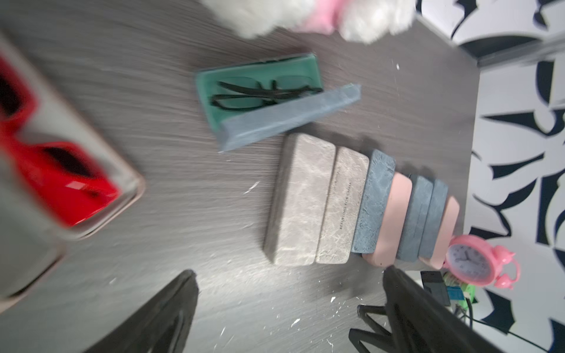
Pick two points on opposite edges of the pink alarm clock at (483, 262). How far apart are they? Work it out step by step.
Real span ≈ 10.1 cm
Edge pixels: (476, 285), (490, 244)
Apparent span = √((490 - 476)² + (285 - 244)²) = 43 px
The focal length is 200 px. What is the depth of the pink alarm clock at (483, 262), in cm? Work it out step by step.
Distance from the camera = focal length · real span / apparent span = 200 · 10.1 / 43 = 47.0 cm
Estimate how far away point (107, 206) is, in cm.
17.7
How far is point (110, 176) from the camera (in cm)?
18.2
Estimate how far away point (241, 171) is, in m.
0.244
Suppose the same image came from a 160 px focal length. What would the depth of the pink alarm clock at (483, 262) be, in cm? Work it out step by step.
Distance from the camera = focal length · real span / apparent span = 160 · 10.1 / 43 = 37.6 cm
